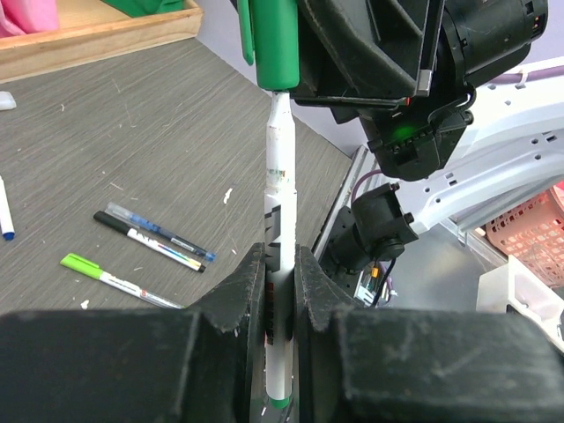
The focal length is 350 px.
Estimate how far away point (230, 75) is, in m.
0.675
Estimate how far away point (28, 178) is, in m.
0.387
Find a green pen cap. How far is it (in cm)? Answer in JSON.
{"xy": [267, 21], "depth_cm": 8.2}
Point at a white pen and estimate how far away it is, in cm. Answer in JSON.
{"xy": [280, 196], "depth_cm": 10.1}
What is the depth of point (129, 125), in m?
0.494
